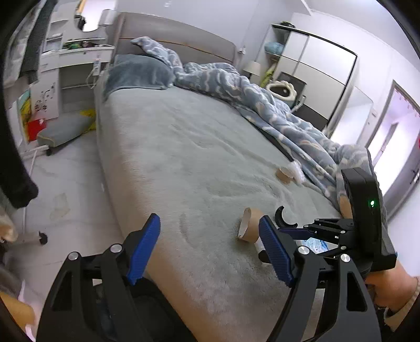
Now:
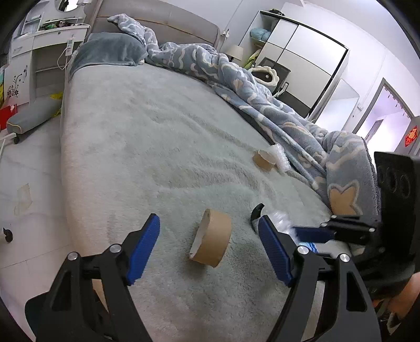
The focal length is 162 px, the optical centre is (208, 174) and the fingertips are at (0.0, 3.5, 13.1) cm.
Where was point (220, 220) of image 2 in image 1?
[257, 214]
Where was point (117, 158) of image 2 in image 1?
[177, 175]
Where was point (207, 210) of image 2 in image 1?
[247, 208]
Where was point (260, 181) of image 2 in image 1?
[282, 191]
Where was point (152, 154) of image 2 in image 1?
[204, 172]
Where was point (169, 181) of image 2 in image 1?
[218, 192]
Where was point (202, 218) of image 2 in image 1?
[243, 214]
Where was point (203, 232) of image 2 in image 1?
[247, 221]
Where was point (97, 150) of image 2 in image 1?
[160, 168]
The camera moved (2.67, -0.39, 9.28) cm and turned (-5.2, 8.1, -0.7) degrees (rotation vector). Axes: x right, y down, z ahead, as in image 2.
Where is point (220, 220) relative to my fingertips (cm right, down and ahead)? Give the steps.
In image 1: (257, 214)
Lens distortion: too large to triangulate
Estimated depth: about 13.2 cm
Right of the camera: about 0.9 cm
Down from the camera: about 3.9 cm
From the fingertips = (right, down, depth) - fingertips = (0.9, 3.9, 13.2) - (0.0, 3.5, 13.1) = (0.9, 0.4, 0.1) cm
Between the fingers? yes
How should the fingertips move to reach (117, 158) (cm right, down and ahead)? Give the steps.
In image 1: (177, 175)
Lens distortion: too large to triangulate
Estimated depth: about 19.4 cm
Right of the camera: about -12.3 cm
Down from the camera: about -2.2 cm
From the fingertips = (right, down, depth) - fingertips = (-12.3, -2.2, 19.4) - (0.0, 3.5, 13.1) = (-12.3, -5.7, 6.3) cm
Between the fingers? no
